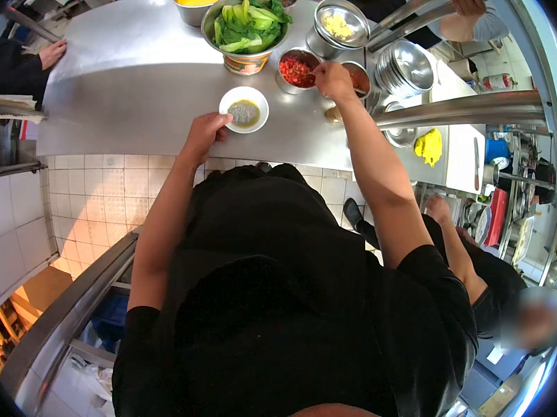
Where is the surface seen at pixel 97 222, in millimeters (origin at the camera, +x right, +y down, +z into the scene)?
(-1403, 136, 1226)

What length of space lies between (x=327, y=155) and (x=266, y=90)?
27.4cm

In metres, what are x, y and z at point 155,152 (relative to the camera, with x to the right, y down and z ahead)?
(-0.819, -0.368, 1.229)

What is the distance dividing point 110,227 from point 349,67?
69.54 inches

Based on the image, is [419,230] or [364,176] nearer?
[419,230]

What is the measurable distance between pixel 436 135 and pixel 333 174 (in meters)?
0.907

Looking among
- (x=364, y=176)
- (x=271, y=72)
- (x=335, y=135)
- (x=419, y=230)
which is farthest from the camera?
(x=335, y=135)

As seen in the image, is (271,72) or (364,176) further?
(271,72)

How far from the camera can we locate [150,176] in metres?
1.243

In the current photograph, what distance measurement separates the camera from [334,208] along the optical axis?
1.591 metres

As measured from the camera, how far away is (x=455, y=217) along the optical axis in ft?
4.963

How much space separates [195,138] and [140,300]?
317 mm

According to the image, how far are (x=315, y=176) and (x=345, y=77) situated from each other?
114.0 cm

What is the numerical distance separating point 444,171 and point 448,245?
34.9 cm

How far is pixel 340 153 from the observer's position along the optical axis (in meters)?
0.637

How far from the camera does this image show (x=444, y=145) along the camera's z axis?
71.3cm

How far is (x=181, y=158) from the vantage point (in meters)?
0.387

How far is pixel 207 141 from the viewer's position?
1.312 feet

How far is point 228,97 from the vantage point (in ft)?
1.348

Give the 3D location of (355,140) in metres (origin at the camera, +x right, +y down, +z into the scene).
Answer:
(0.150, -0.130, 0.381)

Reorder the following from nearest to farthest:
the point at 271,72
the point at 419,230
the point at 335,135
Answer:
the point at 419,230 → the point at 271,72 → the point at 335,135

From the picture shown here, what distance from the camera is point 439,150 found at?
0.664m
